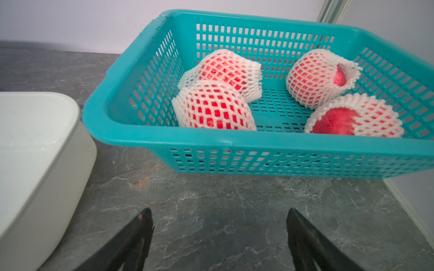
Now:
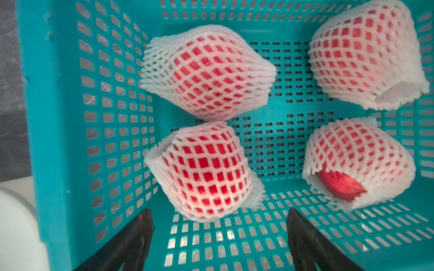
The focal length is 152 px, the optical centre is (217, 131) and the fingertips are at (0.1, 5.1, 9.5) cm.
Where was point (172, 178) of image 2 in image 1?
[187, 106]
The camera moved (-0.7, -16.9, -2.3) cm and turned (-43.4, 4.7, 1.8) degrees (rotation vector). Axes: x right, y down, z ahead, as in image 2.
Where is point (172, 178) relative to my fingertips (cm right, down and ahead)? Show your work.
In image 1: (187, 106)
Lens distortion: small
Corrected for the turn = (187, 106) rotated by (43.4, -4.7, -1.8) degrees = (145, -71)
Disparity in y = -71 − 178 = -249 px
Pixels from centre = -71 − 131 = -202 px
Depth = (focal length × move down − pixels from centre × move ahead) ÷ disparity = (152 × (-16.9) − (-202) × (-2.3)) ÷ (-249) = (-2568.8 − 464.6) ÷ (-249) = -3033.4 ÷ (-249) = 12.2 cm
Right of the camera ≈ -3.7 cm
Down from the camera ≈ 3.5 cm
Offset = (right, down, depth) − fingertips = (-3.7, 3.5, 12.2) − (0.1, 5.1, 9.5) = (-3.8, -1.6, 2.7) cm
Between the fingers? no
